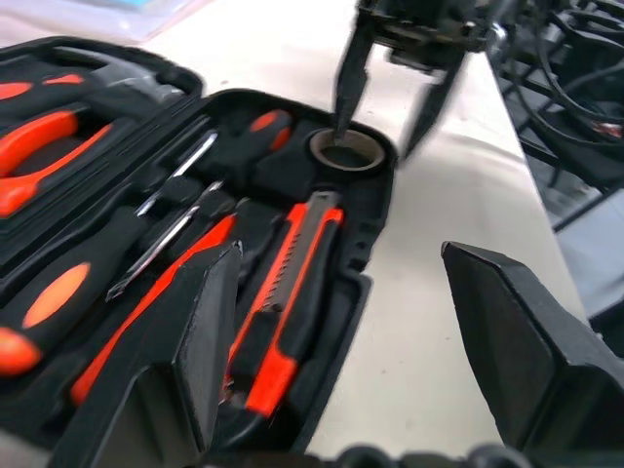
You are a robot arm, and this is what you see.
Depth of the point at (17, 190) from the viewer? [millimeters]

180 mm

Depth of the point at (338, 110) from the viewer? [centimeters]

24.0 cm

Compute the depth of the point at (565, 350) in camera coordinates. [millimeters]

60 mm

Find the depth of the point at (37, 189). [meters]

0.183 m

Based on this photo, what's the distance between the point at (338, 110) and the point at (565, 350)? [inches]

8.1 in

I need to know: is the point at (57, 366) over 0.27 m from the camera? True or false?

false

